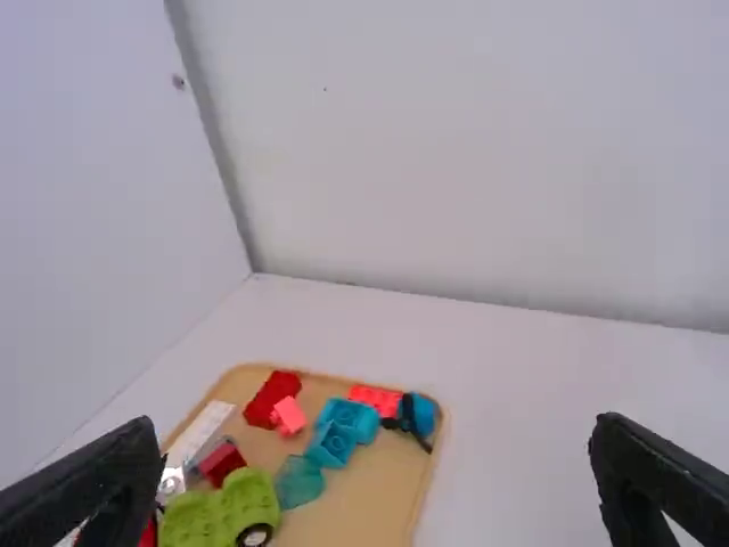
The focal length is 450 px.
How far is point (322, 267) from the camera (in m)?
0.716
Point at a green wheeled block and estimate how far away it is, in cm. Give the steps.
Pixel: (218, 516)
Edge pixels: (166, 506), (279, 506)
Apparent span = 279 − 166 = 113 px
Physical span ≈ 9.5 cm
Distance from the camera = focal length × physical span ÷ apparent span = 450 × 9.5 ÷ 113 = 37.8 cm
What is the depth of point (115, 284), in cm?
51.5
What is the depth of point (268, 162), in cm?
64.9
